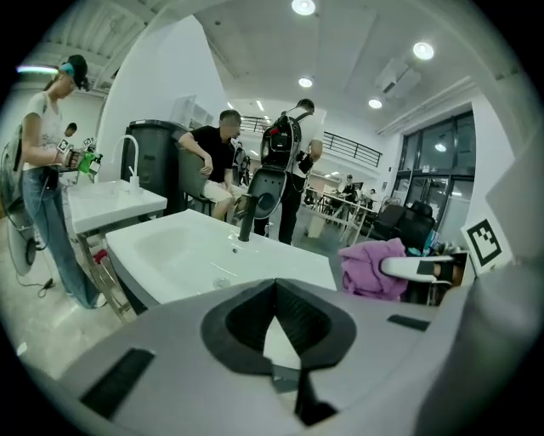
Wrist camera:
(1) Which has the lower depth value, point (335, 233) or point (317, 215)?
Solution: point (317, 215)
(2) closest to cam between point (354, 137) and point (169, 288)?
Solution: Point (169, 288) is closer.
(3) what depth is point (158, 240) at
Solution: About 32 centimetres from the camera.
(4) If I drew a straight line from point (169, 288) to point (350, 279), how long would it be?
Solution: About 34 centimetres apart.
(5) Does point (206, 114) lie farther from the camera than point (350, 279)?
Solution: Yes.
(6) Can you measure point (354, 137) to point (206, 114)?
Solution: Looks like 547 centimetres.
